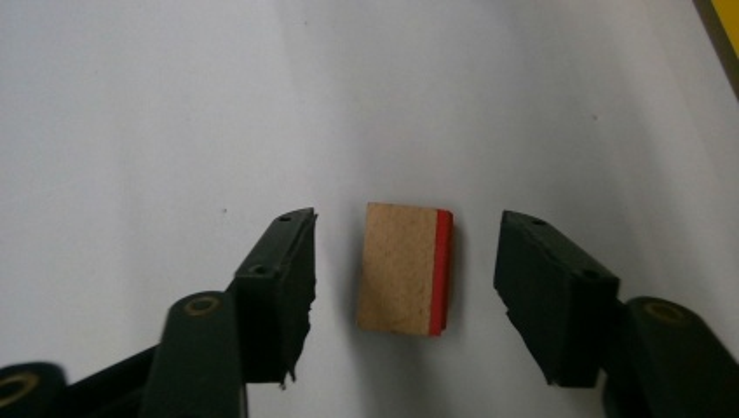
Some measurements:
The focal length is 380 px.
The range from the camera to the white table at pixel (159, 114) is 13.6 cm.
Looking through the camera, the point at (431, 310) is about 10.5 cm away.
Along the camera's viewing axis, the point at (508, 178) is 12.2 cm out.
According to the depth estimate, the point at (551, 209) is 11.9 cm from the camera.
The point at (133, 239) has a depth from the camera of 12.9 cm.
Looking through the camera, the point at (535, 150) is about 12.3 cm away.
